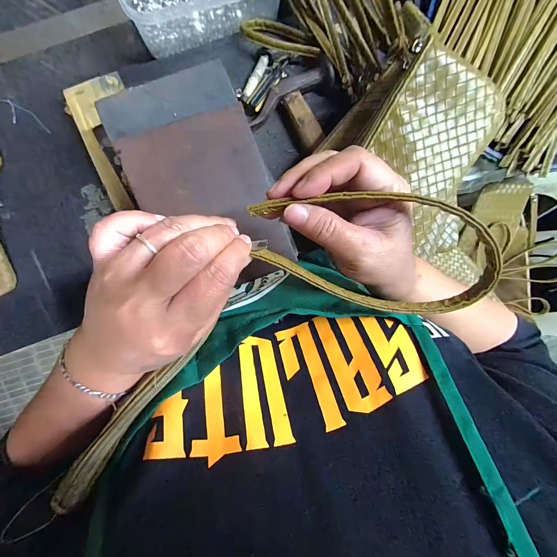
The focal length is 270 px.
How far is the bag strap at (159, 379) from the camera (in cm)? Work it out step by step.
Opposite edges: (53, 492), (501, 263)
Physical span ~ 30.5 cm
Apparent span = sqrt((501 - 53)**2 + (492 - 263)**2) = 503 px
Depth = focal length * physical span / apparent span = 270 * 30.5 / 503 = 16.4 cm
